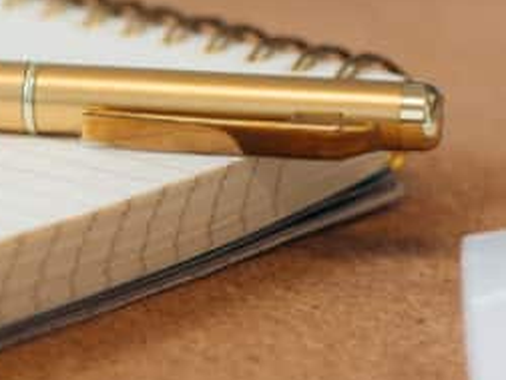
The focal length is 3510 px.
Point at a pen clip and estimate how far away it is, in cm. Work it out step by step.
Position in the image: (227, 135)
Edges: (83, 127), (382, 145)
Size in pixels = sqrt((382 - 83)^2 + (145 - 127)^2) = 300 px
Physical size ≈ 4.2 cm
Distance from the camera = focal length * physical size / size in pixels = 3510 * 4.2 / 300 = 49.1 cm
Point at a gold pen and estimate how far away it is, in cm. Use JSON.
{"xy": [19, 99], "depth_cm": 50.3}
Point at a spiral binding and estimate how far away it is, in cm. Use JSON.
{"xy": [71, 1], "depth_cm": 54.7}
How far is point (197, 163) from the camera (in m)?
0.50
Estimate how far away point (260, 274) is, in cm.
50.9
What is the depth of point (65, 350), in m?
0.48
